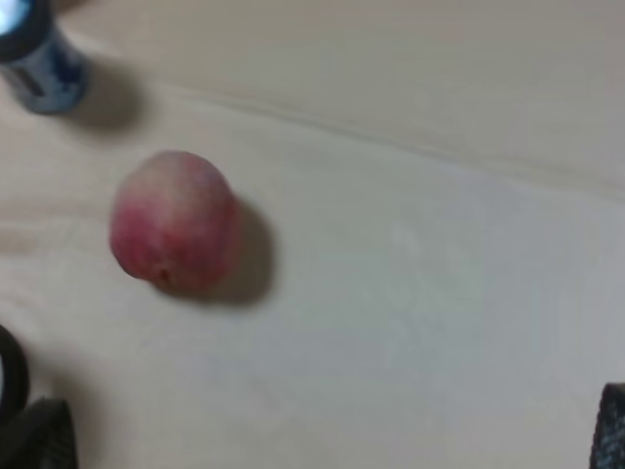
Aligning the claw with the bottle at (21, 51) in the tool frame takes 15 centimeters to the left and 5 centimeters up.
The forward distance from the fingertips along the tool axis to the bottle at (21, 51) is 26 centimeters.
